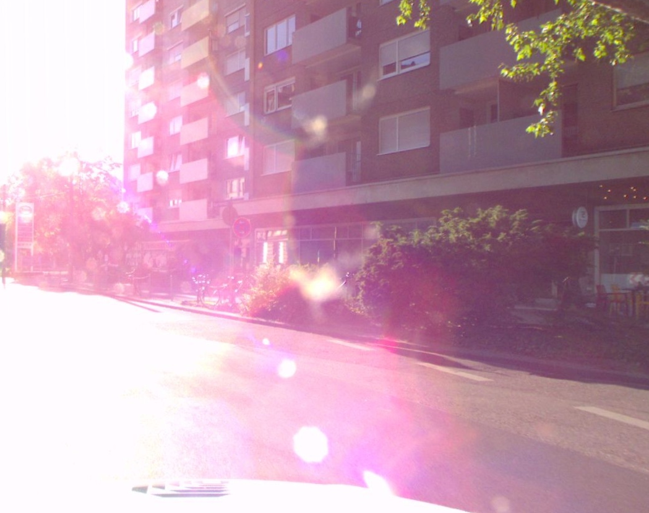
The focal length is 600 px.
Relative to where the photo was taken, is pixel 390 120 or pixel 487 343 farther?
pixel 390 120

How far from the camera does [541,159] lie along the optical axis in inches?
704

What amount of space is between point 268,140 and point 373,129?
6098 millimetres

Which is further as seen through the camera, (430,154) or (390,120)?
(390,120)

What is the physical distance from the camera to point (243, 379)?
7.72 metres

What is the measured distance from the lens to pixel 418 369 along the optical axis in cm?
897

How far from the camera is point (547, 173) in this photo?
17771 mm

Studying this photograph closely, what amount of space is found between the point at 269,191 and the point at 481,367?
19.4 metres

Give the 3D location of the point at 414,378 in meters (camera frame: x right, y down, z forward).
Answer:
(1.04, 1.53, 8.22)

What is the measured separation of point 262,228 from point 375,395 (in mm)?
21721

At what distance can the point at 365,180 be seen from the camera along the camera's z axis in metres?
24.0

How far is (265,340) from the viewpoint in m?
11.7

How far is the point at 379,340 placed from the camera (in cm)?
1235

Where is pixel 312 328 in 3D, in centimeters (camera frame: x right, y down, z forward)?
(-39, 159, 1391)

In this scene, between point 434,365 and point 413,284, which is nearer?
point 434,365

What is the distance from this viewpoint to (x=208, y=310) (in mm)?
17941

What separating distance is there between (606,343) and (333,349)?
393 cm

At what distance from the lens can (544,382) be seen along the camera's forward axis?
27.9 ft

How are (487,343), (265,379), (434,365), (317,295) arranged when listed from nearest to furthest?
(265,379)
(434,365)
(487,343)
(317,295)

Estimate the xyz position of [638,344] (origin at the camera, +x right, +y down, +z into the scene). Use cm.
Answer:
(420, 122, 990)

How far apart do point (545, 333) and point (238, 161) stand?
3003 cm

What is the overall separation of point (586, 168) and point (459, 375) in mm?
10345

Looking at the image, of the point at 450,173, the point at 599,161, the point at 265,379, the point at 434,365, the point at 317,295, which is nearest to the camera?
the point at 265,379
